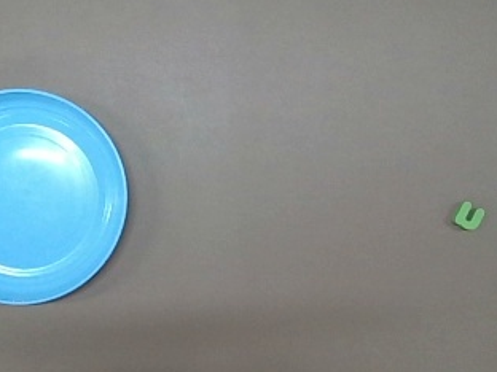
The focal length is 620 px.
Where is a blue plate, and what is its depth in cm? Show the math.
Position in the image: (21, 194)
Edge pixels: (19, 89), (19, 304)
Size in pixels = 304 − 89 = 215 px
True size ≈ 19.8 cm
Distance from the camera = focal length × true size / size in pixels = 620 × 19.8 / 215 = 57.1 cm
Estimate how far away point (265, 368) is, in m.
0.59
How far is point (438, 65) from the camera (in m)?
0.59
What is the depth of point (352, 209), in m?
0.59
